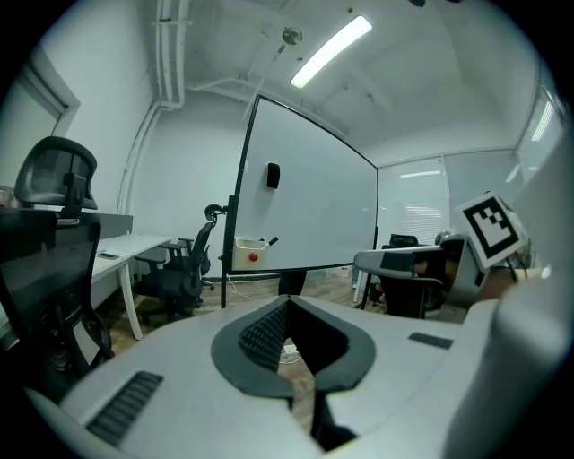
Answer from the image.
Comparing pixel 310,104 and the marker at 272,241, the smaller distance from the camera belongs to the marker at 272,241.
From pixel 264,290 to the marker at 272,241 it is 6.5 feet.
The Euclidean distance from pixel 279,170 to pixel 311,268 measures 1.8 feet.
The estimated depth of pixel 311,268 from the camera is 2.4 feet.
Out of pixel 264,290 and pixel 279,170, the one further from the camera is pixel 264,290.
